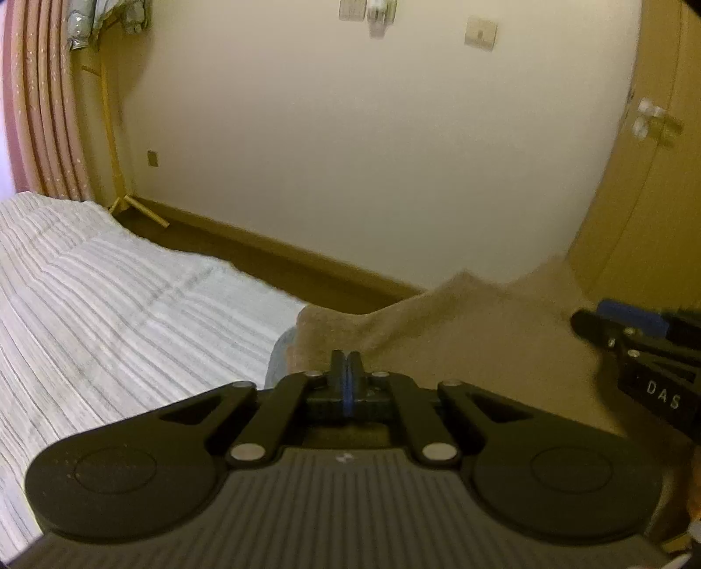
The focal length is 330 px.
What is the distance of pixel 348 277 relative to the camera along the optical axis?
1449 millimetres

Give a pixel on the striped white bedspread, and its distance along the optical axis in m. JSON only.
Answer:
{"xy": [109, 315], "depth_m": 0.353}

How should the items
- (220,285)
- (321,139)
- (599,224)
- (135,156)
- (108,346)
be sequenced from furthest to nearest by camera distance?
(135,156) → (321,139) → (599,224) → (220,285) → (108,346)

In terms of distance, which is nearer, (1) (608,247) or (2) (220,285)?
(2) (220,285)

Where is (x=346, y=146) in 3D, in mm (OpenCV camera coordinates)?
(0, -472, 1100)

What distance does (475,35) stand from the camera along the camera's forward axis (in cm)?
72.8

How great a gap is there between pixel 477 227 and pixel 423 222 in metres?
0.201

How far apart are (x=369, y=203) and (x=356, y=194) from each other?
0.197 feet

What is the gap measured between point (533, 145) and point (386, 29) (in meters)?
0.600

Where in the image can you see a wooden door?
[648,210]

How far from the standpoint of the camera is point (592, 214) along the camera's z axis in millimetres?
831

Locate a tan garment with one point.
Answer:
(472,350)

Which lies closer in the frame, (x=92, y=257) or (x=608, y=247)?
(x=92, y=257)

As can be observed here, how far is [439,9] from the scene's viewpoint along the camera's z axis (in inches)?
28.08

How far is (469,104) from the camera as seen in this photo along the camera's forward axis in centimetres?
87.1

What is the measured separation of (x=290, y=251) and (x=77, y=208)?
0.982 m

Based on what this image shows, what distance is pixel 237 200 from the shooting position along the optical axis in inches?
54.79

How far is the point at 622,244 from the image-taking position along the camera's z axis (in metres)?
0.757

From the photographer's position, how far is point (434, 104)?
0.913 m

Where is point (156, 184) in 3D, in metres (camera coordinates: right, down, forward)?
(-1.008, -0.501, 1.474)
